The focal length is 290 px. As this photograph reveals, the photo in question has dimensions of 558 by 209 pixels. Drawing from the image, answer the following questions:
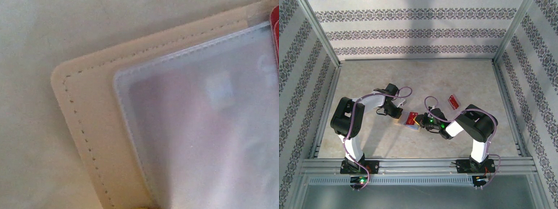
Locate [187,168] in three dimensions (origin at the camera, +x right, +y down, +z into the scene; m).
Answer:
(0.015, 0.020, 0.088)

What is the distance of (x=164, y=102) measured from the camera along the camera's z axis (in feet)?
0.270

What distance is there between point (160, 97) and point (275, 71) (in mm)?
38

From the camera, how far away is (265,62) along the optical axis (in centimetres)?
8.7

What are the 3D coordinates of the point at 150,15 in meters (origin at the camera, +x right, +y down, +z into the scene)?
(0.003, -0.025, 0.080)

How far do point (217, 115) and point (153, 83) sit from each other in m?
0.023

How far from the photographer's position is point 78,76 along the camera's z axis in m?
0.077

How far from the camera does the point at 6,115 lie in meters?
0.077

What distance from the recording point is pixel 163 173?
0.086 meters

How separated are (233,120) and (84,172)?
4.9 centimetres

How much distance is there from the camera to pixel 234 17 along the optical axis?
0.084 meters

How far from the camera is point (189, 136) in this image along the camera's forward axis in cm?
8.6

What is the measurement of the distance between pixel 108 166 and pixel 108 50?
3.4cm

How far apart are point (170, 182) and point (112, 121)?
0.027 m

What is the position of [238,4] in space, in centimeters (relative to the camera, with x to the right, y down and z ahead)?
(3.0, -3.0, 8.6)

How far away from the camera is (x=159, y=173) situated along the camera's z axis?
86 millimetres

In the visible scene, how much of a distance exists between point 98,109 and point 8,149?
2.7 cm

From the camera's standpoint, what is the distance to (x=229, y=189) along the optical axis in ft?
0.304
